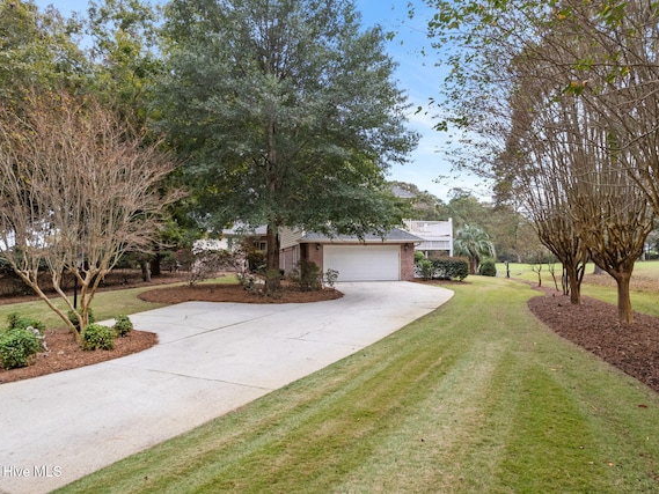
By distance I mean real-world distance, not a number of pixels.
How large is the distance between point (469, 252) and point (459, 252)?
645mm

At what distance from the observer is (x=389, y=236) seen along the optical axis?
794 inches

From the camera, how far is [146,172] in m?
7.54

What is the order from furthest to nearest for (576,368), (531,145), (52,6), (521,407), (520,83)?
1. (52,6)
2. (531,145)
3. (520,83)
4. (576,368)
5. (521,407)

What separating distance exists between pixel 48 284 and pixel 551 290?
2031 cm

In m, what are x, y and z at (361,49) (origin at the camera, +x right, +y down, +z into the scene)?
(0.95, -5.84, 11.62)

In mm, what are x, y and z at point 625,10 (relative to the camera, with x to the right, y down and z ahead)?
(3568, -2844, 4773)

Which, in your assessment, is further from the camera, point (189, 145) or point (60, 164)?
point (189, 145)

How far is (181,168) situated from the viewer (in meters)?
12.2

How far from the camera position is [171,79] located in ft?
36.6

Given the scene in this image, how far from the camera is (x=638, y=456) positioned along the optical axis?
120 inches

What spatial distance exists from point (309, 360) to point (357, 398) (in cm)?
177

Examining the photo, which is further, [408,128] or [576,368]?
[408,128]

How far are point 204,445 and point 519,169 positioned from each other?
30.5ft

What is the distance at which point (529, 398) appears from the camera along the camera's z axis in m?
4.22

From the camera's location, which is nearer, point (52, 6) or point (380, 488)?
point (380, 488)

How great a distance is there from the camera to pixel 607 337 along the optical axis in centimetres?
702

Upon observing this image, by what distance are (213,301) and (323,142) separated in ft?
19.6

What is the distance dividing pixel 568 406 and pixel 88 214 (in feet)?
25.8

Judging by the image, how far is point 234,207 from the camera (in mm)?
11628

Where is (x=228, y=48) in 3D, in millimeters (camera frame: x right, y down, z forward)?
(-2923, -5775, 11408)

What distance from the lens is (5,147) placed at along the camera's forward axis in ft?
21.8

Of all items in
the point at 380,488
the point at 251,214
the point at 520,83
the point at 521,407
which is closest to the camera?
the point at 380,488
